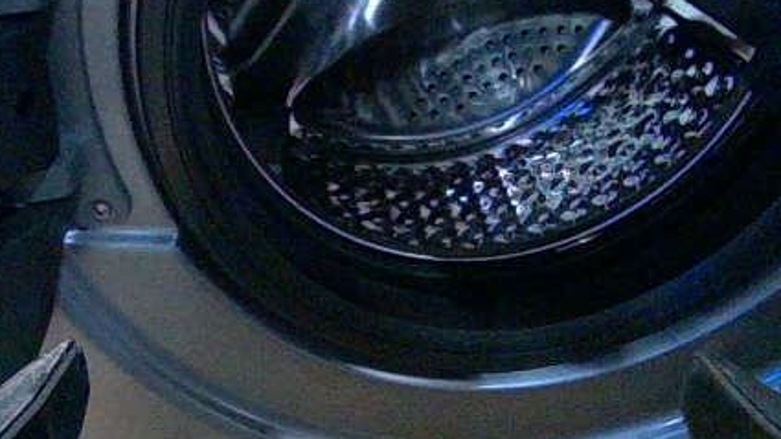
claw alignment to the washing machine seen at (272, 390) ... left by 3 centimetres, down by 24 centimetres
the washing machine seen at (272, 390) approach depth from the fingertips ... 26 centimetres
